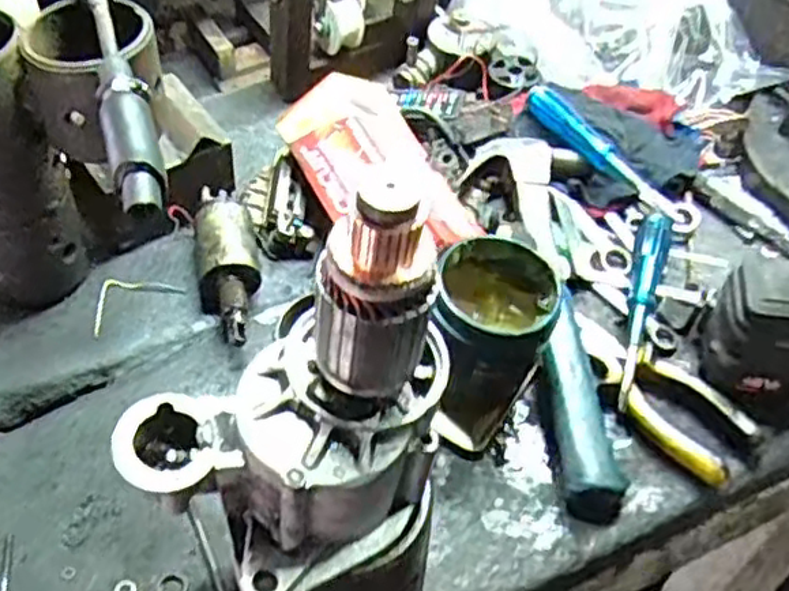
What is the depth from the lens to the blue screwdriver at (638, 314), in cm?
65.0
